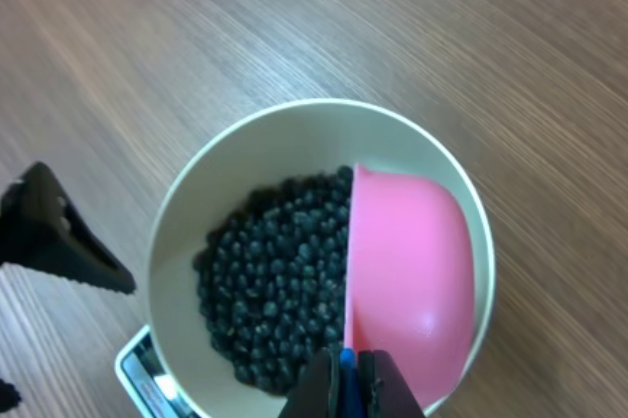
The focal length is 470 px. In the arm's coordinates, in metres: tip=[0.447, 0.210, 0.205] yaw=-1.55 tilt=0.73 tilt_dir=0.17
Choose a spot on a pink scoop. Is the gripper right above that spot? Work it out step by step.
Pink scoop: pixel (408, 268)
Spot straight below the gripper: (400, 353)
Error right in the image ≈ 0.012 m
Error up in the image ≈ 0.025 m
Image right, in the arm's axes = (cos(yaw), sin(yaw)) = (cos(-1.55), sin(-1.55)) = (0.021, -1.000)
Image up, in the arm's axes = (-sin(yaw), cos(yaw)) = (1.000, 0.021)
Move = error right × image right + error up × image up = 0.012 × (0.021, -1.000) + 0.025 × (1.000, 0.021) = (0.025, -0.011) m
Goal = tip + move = (0.447, 0.210) + (0.025, -0.011) = (0.472, 0.199) m
Length of the move = √(0.025² + (-0.011)²) = 0.027 m
Lined up (within 0.02 m)? 0.027 ≥ 0.02, so no
